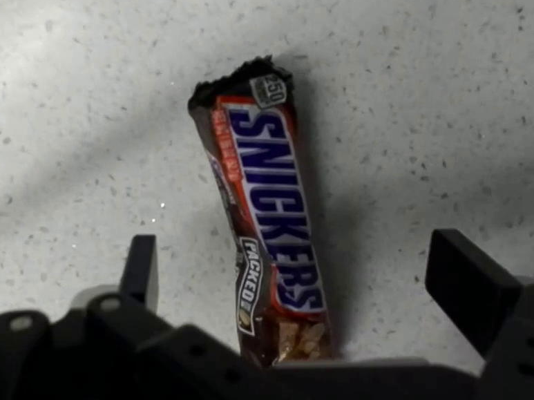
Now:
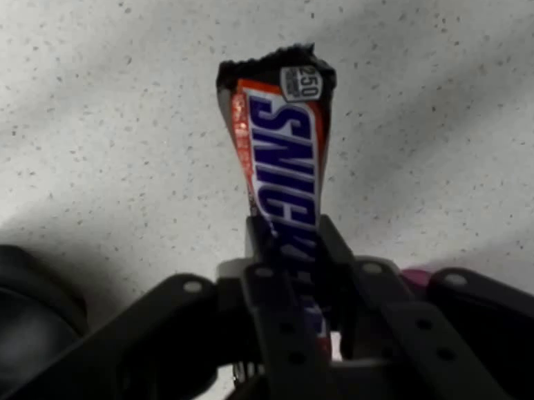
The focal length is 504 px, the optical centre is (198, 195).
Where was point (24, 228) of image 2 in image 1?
out of view
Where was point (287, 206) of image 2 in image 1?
moved
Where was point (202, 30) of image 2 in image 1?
[99, 168]
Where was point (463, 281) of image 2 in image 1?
on the gripper
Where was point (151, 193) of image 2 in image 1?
hidden
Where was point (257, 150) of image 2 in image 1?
moved
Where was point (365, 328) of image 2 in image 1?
on the gripper
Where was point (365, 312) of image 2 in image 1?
on the gripper
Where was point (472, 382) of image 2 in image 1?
on the gripper
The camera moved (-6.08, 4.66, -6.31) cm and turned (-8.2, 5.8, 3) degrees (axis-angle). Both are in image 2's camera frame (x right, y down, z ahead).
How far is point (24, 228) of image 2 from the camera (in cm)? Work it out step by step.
In image 1: out of view, so can't triangulate
Estimated depth ≈ 28.7 cm
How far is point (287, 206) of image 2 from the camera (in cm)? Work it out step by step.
In image 1: it moved, so can't triangulate
Estimated depth ≈ 14.9 cm
